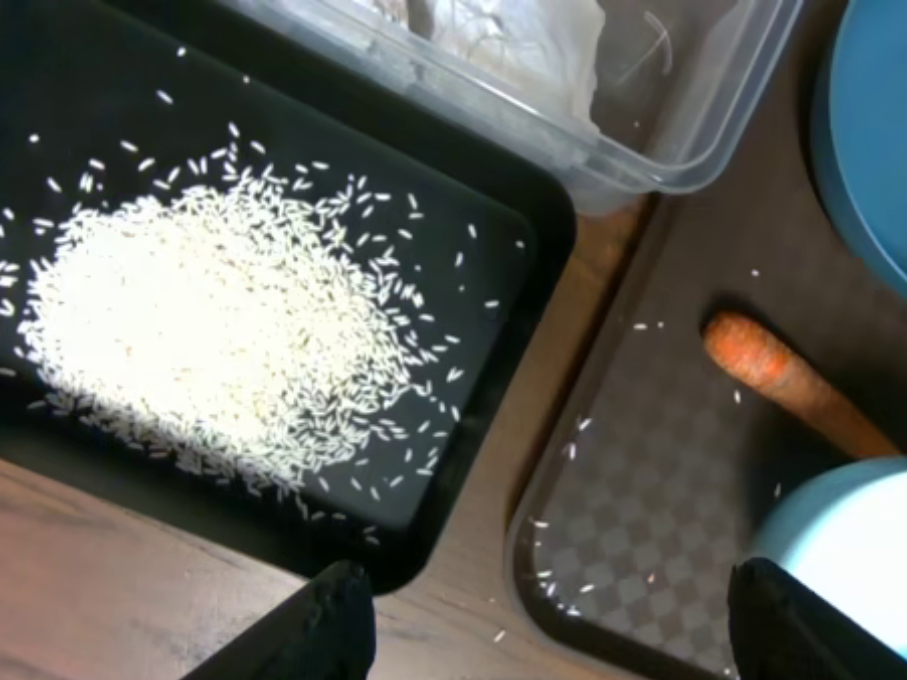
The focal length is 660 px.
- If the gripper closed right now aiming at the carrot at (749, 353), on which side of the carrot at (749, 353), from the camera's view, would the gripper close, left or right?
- left
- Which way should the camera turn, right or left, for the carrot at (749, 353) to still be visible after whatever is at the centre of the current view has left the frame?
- right
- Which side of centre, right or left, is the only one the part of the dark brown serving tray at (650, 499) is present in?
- right
